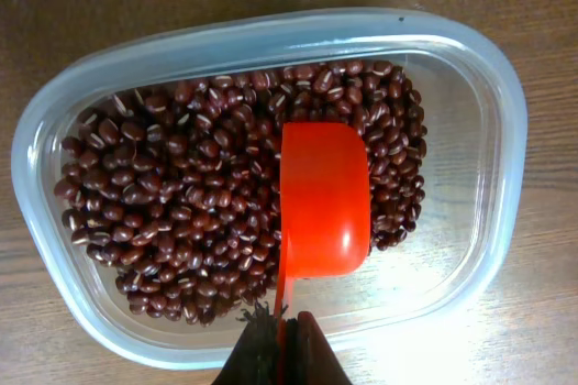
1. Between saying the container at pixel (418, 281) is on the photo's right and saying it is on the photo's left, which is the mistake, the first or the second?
The second.
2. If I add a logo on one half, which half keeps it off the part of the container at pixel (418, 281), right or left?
Left.
